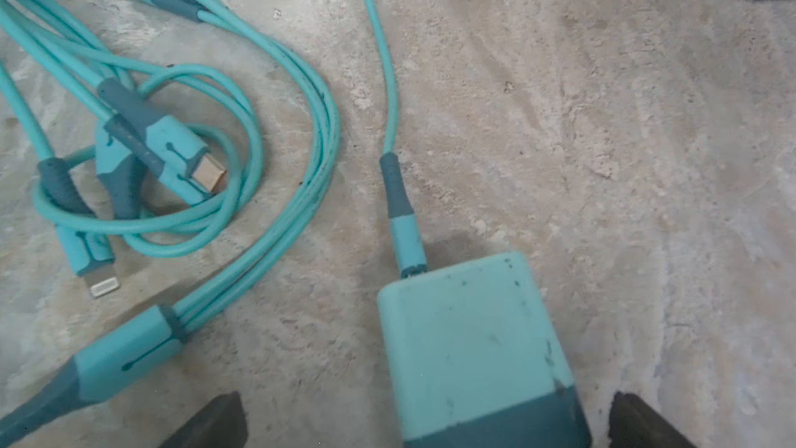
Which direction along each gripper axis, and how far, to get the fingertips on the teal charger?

14mm right; 6mm up; 2mm forward

